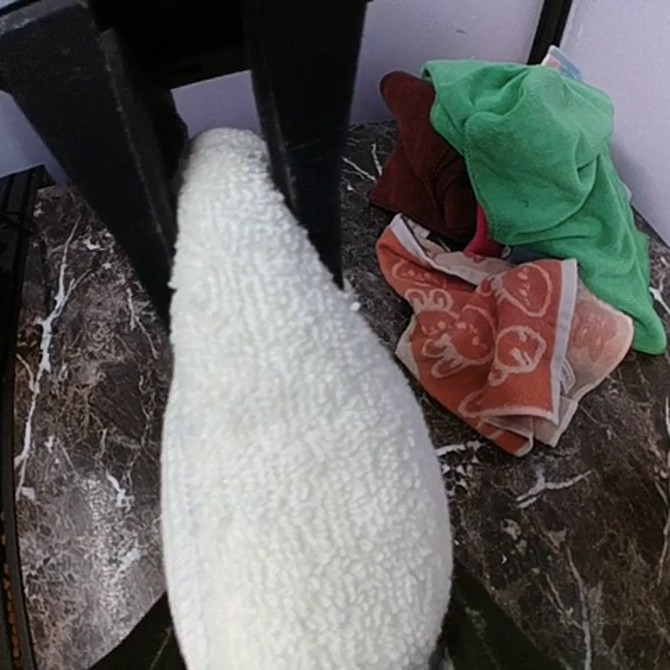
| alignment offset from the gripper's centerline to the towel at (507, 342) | right: 124 mm, down: 49 mm |
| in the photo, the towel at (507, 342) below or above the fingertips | above |
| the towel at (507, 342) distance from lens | 306 mm |
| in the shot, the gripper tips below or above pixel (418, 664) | above |
